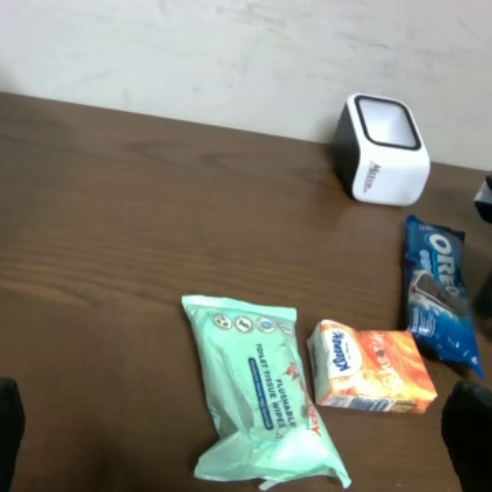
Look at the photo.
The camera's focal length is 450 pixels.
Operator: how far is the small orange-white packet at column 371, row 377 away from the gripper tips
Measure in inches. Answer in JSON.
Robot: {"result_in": 8.2}
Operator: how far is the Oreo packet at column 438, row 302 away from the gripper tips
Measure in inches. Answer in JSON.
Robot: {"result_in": 12.1}
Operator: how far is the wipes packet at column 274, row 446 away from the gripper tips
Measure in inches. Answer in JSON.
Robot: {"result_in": 6.0}
